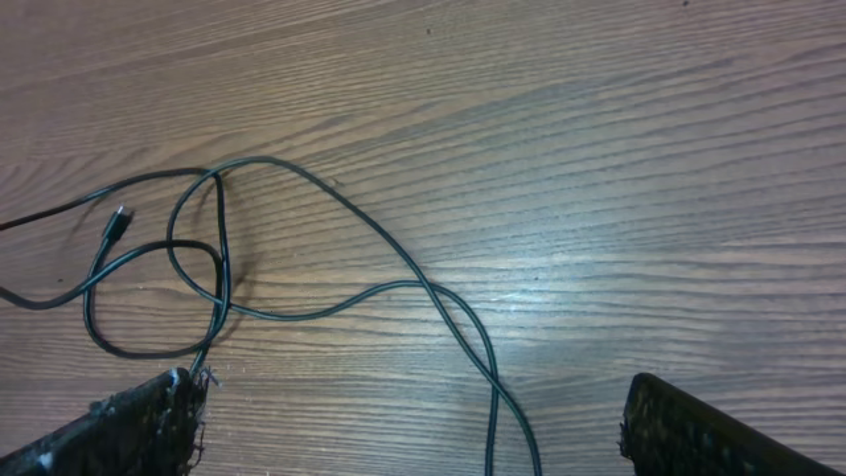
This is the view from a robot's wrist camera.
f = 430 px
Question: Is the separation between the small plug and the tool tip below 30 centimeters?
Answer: no

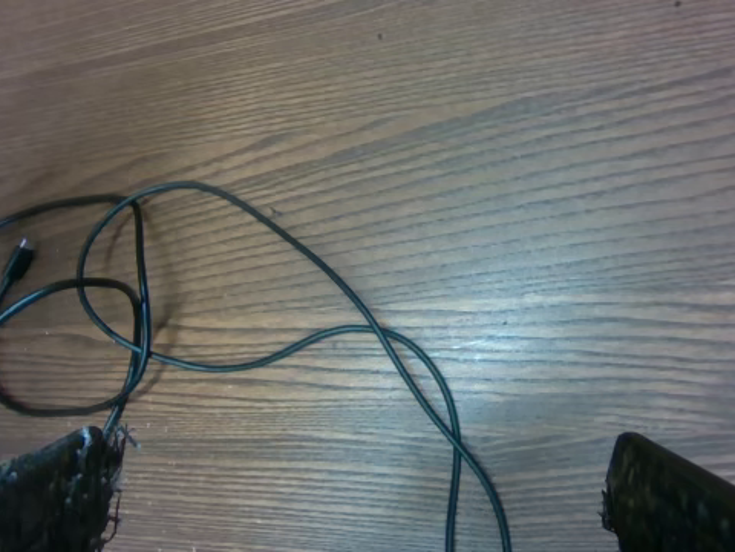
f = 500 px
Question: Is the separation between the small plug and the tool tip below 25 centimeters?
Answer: no

